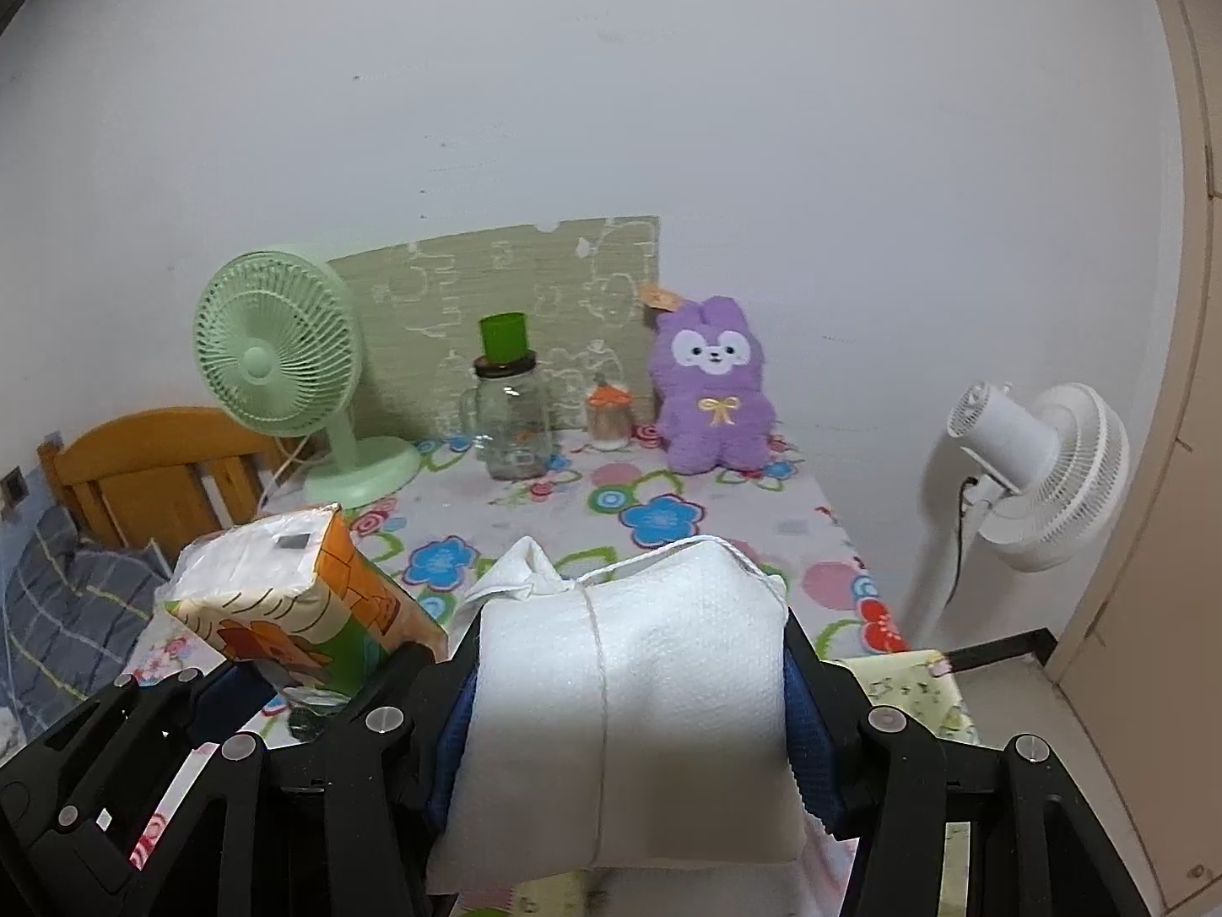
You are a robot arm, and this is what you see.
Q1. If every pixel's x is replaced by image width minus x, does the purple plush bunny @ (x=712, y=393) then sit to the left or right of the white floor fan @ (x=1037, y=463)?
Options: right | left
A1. right

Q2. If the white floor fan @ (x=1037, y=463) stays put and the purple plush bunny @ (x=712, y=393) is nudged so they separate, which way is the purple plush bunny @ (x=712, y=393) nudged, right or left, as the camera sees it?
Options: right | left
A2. left

